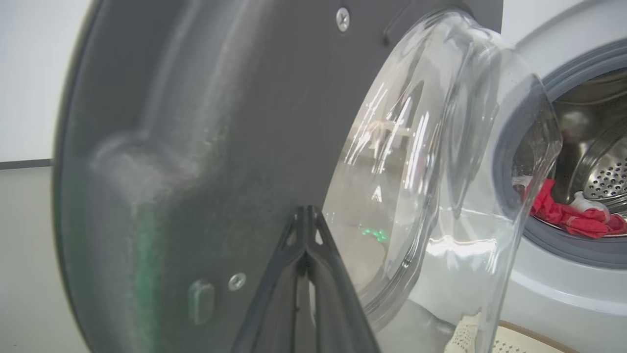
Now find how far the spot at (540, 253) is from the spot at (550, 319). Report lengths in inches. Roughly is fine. 5
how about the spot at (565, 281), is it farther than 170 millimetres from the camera yes
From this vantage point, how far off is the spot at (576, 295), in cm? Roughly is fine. 36
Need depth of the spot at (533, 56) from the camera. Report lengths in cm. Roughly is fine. 30
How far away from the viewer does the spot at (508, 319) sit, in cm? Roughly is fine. 45
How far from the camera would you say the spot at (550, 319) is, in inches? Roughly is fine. 16
